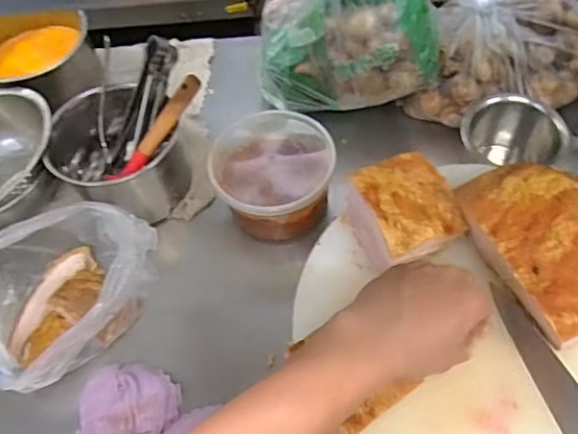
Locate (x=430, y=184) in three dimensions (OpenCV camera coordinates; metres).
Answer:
(0.135, -0.030, 0.521)

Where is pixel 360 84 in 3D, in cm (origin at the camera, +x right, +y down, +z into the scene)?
(9.1, -16.5, 70.1)

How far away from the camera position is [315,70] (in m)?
0.713

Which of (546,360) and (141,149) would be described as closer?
(546,360)

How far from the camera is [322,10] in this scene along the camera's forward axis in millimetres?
664

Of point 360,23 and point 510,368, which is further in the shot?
point 360,23

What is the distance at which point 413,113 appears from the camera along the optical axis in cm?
76.6

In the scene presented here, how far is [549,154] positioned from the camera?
0.660 meters

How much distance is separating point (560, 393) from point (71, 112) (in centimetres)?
59.6

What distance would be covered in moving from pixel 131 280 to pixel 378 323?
0.307 meters

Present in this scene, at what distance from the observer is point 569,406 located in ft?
1.429

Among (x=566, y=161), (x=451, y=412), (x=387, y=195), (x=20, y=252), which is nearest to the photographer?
(x=451, y=412)

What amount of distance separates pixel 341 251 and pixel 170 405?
24.0 cm

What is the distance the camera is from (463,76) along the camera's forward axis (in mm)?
705

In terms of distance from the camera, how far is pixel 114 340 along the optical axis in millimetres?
628

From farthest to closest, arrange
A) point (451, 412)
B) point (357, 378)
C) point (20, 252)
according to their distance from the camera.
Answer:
point (20, 252), point (451, 412), point (357, 378)

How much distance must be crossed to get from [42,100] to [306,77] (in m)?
0.327

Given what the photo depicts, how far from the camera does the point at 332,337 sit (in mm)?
360

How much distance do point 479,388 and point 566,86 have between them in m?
0.456

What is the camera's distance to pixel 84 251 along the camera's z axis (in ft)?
2.274

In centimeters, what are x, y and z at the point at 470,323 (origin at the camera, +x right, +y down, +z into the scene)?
(13.3, 7.7, 39.6)

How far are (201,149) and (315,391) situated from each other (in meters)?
0.505

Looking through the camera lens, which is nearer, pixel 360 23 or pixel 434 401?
pixel 434 401
